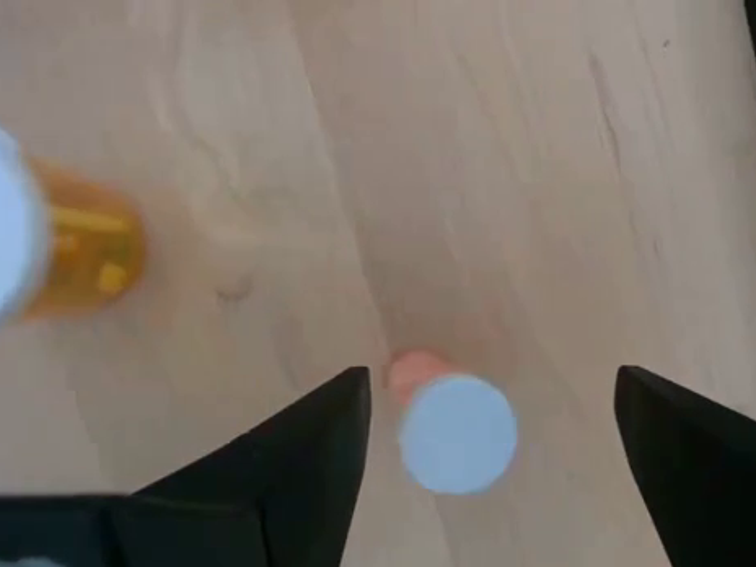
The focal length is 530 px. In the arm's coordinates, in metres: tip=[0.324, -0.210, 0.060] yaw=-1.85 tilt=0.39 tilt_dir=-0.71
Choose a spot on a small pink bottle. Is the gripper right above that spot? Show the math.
Small pink bottle: pixel (458, 432)
Going straight down, the gripper lands at: (483, 380)
Gap right in the image ≈ -0.006 m
Gap up in the image ≈ -0.011 m
Image right, in the arm's axes = (cos(yaw), sin(yaw)) = (cos(-1.85), sin(-1.85)) = (-0.276, -0.961)
Image up, in the arm's axes = (-sin(yaw), cos(yaw)) = (0.961, -0.276)
Move = gap right × image right + gap up × image up = -0.006 × (-0.276, -0.961) + (-0.011) × (0.961, -0.276) = (-0.009, 0.009) m
New position = tip + move = (0.324, -0.210) + (-0.009, 0.009) = (0.315, -0.201) m
Length of the move = √((-0.009)² + 0.009²) = 0.013 m
Lined up (within 0.02 m)? 0.013 < 0.02, so yes
